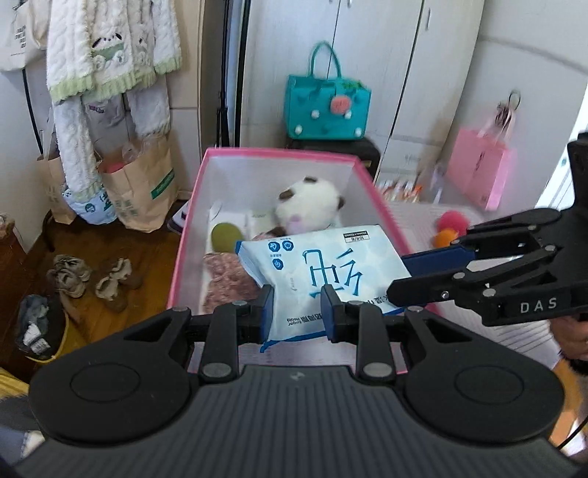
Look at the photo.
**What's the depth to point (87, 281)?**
approximately 92.9 cm

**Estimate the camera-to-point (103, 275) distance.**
approximately 94.1 cm

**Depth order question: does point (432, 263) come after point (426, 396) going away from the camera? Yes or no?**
yes

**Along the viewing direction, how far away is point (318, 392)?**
approximately 5.2 cm

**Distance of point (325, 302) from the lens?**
approximately 13.6 cm

